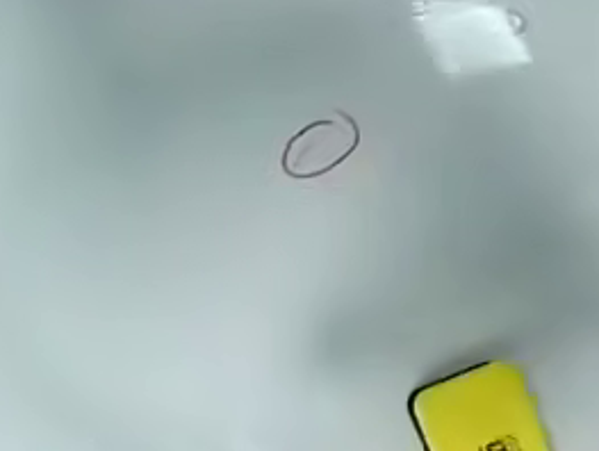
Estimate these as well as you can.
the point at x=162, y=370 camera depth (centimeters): 21.6
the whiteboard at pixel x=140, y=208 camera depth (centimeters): 24.0
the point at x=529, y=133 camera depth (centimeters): 25.0
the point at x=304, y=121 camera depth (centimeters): 25.2
